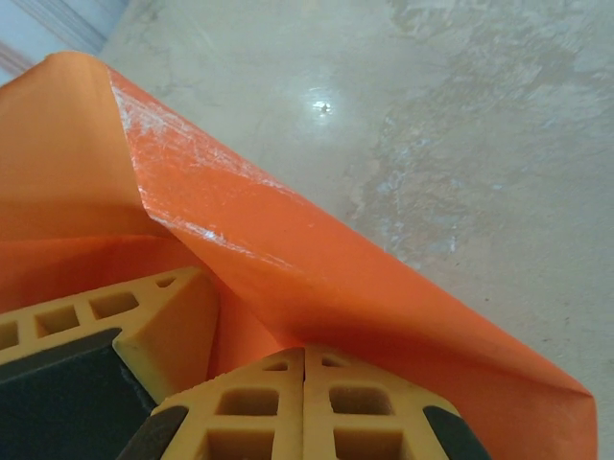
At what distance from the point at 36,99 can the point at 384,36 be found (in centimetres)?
31.3

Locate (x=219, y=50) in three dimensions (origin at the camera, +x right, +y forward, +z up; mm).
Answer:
(-98, 433, 204)

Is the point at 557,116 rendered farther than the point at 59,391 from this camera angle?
Yes

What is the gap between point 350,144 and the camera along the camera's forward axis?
303mm

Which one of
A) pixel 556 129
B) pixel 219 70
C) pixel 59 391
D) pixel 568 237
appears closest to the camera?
pixel 59 391

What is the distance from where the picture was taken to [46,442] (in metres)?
0.071

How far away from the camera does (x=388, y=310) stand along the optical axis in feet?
0.238

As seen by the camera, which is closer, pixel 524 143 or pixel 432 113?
pixel 524 143

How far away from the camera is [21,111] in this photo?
3.07 inches

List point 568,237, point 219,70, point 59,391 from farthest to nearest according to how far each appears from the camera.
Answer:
point 219,70
point 568,237
point 59,391

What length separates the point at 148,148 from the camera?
0.250ft

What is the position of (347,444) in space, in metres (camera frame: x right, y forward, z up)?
(0.007, 0.060, -0.035)

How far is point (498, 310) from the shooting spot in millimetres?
215

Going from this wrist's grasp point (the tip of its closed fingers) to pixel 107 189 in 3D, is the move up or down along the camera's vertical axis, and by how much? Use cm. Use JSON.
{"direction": "up", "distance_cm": 4.3}

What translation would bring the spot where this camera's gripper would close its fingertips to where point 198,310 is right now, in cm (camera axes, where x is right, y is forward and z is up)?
(-2.9, 0.8, 1.2)

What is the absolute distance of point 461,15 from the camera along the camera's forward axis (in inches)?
11.79

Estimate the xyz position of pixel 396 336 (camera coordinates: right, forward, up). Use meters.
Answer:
(0.019, 0.077, -0.022)

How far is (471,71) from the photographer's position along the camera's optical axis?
0.911 feet

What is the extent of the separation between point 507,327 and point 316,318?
17.5 centimetres

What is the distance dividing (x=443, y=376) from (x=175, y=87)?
45.3 centimetres

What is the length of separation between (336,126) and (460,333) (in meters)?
0.262

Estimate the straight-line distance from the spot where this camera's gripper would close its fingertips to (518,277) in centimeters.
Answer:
17.4

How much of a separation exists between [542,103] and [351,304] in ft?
0.810

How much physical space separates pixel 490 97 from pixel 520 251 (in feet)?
0.375

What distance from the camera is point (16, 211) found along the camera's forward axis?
0.090m

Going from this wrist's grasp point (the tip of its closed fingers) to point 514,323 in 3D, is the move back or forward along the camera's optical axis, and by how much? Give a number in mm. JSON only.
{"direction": "forward", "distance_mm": 116}

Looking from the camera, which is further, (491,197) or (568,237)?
(491,197)
